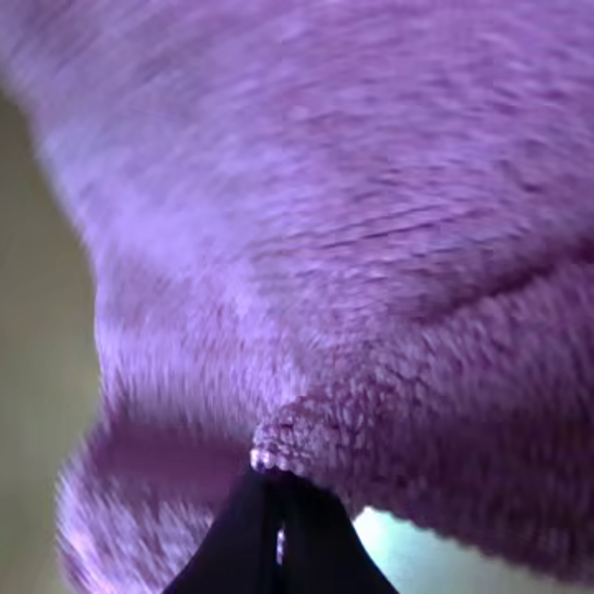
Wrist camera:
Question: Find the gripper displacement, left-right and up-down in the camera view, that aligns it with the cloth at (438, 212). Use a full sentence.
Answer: The in-plane displacement between the gripper axis and the cloth at (438, 212) amounts to 1.3 inches to the right and 1.6 inches up.

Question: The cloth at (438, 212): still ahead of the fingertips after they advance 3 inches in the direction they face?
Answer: No.

